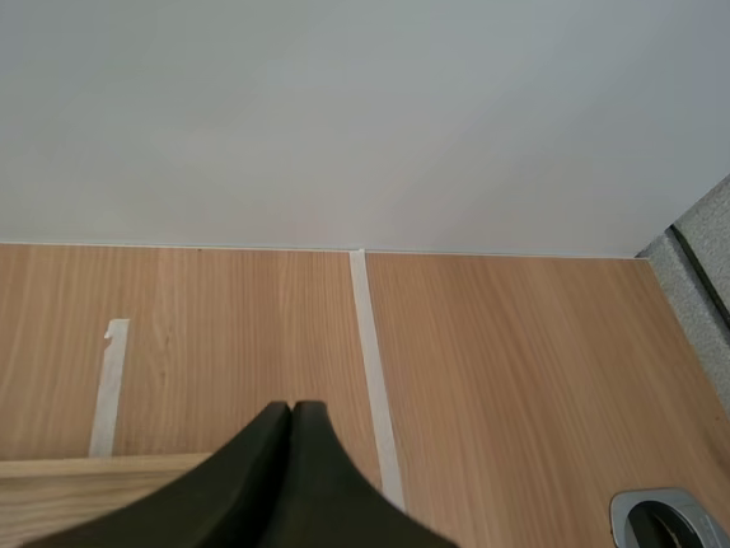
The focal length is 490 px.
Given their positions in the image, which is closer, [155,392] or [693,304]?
[155,392]

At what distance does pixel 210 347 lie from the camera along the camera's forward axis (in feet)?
1.03

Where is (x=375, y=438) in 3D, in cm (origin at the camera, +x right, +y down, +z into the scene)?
(0.7, 10.3, 30.5)

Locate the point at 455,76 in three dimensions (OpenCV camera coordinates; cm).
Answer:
(4.8, -10.5, 26.6)

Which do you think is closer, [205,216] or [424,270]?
[205,216]

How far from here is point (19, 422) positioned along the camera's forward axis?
10.45 inches

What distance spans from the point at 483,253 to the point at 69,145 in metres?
0.30

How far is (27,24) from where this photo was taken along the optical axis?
0.21 m

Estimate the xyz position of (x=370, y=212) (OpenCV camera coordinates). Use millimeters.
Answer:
(4, -43, 351)

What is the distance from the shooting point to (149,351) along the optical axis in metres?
0.30

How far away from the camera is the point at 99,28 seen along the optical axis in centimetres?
21.7

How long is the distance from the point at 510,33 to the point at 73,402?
1.022 ft

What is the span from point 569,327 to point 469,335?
0.282 ft

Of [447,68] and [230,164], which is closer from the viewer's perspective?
[447,68]

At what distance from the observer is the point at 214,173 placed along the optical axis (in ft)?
0.98

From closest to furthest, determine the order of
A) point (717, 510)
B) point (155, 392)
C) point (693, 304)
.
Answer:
1. point (155, 392)
2. point (717, 510)
3. point (693, 304)

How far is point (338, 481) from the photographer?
77 mm

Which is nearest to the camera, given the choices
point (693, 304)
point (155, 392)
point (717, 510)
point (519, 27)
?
point (519, 27)

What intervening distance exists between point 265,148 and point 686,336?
1.200 feet

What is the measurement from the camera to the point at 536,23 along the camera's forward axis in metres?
0.25

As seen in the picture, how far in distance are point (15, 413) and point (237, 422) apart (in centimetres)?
12.3

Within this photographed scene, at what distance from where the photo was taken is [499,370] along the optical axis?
0.35 meters
